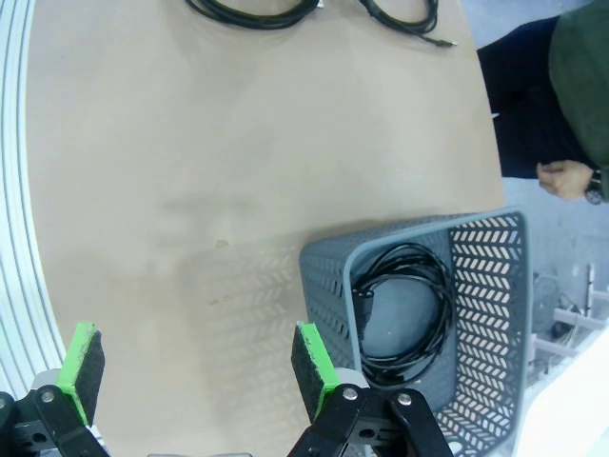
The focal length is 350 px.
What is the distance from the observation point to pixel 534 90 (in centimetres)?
50.8

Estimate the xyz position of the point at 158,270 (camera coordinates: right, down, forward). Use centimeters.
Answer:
(-12.9, 2.9, 30.0)

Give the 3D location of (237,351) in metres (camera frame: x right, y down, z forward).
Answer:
(-0.062, 0.113, 0.334)

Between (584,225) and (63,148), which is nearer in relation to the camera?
(63,148)

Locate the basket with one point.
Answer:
(485, 276)

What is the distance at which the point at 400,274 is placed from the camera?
0.341 m

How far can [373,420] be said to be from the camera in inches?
3.40

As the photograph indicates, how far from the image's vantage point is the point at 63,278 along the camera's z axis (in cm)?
26.7

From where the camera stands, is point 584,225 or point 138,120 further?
point 584,225

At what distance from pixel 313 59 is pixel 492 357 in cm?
38.8

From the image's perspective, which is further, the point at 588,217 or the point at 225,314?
the point at 588,217

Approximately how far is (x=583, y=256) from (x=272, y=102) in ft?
6.423

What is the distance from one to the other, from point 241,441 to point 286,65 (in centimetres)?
41.1

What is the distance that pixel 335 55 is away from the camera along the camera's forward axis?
334mm

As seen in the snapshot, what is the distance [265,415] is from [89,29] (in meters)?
0.447

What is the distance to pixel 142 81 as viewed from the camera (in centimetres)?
27.8

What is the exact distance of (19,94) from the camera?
0.235 metres

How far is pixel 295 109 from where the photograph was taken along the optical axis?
1.107ft
